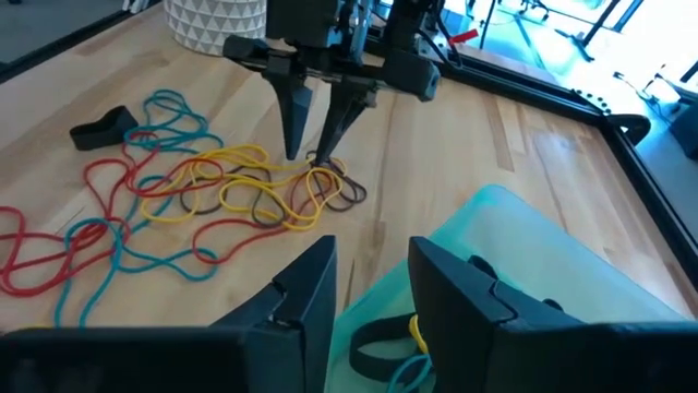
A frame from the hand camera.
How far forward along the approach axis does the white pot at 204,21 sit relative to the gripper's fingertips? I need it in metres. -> 0.37 m.
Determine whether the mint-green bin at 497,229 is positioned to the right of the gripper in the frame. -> Yes.
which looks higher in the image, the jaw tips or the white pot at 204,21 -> The white pot at 204,21.
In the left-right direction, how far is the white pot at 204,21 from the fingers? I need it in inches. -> Left: 7 in.
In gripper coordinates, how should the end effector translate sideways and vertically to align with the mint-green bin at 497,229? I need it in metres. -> Right: 0.14 m, then down: 0.10 m.
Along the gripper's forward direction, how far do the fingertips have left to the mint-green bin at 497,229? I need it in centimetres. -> 22 cm.
